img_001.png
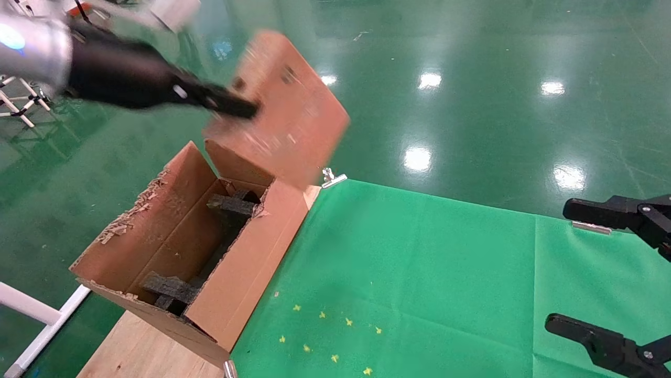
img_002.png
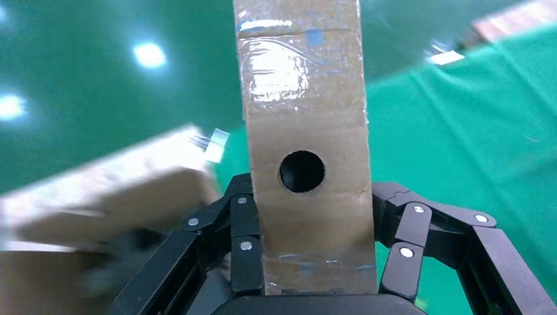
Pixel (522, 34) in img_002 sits 80.6 centimetres from the camera.
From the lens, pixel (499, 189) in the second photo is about 65.3 centimetres away.
